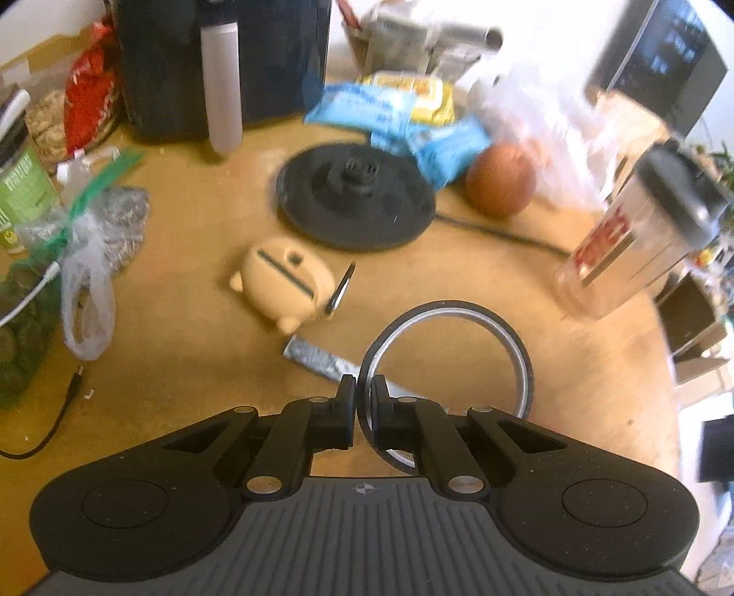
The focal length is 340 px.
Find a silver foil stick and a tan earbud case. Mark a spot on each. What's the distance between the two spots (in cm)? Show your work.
Silver foil stick: pixel (321, 360), depth ≈ 22.6 cm
Tan earbud case: pixel (282, 291), depth ≈ 21.7 cm
Offset across the image ≈ 5.2 cm
Depth offset = 22.6 − 21.7 = 0.9 cm
Straight-line distance = √(offset across the image² + depth offset²) = √(5.2² + 0.9²) = 5.3 cm
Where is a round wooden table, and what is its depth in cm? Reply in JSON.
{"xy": [459, 284], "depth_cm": 29.1}
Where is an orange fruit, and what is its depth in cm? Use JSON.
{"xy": [500, 179], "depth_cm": 30.4}
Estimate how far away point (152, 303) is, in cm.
23.3
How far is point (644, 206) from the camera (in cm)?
18.4
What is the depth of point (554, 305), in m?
0.301
